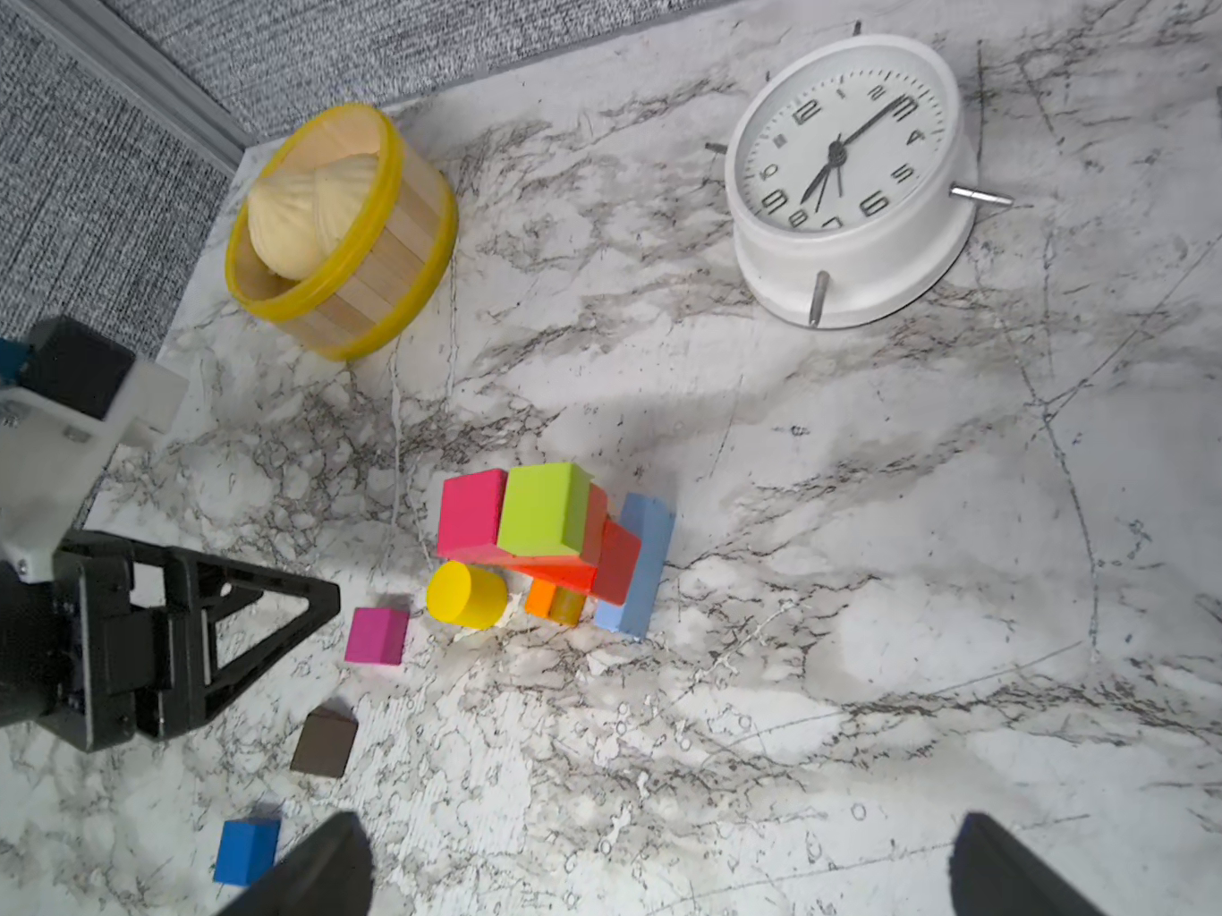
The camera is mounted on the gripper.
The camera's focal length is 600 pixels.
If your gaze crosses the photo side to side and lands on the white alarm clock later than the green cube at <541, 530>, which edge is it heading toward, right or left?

right

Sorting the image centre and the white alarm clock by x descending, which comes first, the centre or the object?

the object

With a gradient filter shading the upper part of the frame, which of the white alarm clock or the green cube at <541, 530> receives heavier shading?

the white alarm clock

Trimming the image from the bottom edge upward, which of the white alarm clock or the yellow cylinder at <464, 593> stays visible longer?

the white alarm clock

